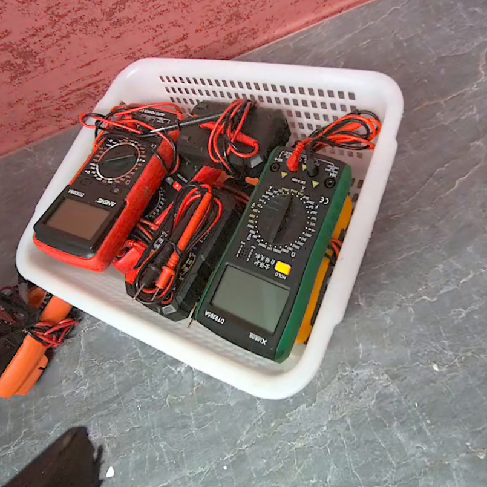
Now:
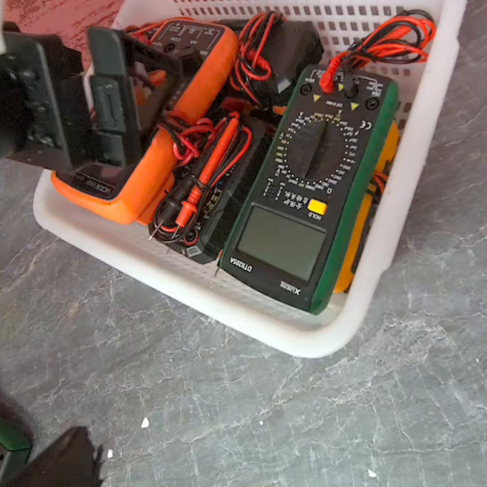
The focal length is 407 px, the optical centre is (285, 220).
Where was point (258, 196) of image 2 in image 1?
[231, 258]
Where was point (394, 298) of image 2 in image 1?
[347, 349]
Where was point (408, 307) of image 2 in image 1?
[359, 357]
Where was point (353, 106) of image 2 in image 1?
[314, 183]
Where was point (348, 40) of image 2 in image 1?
[311, 126]
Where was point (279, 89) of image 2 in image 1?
[252, 165]
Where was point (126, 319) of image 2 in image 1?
[95, 369]
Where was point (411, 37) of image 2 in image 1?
[362, 130]
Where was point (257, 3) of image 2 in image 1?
[235, 90]
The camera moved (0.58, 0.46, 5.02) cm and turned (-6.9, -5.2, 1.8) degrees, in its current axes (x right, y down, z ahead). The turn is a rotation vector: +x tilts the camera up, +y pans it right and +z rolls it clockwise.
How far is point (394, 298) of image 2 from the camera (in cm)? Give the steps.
Same point in image 1: (347, 349)
Lens distortion: small, but non-square pixels can throw off triangulation
Depth ≈ 32.5 cm
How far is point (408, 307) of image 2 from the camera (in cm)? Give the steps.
Same point in image 1: (359, 357)
Lens distortion: small, but non-square pixels can throw off triangulation
Depth ≈ 31.9 cm
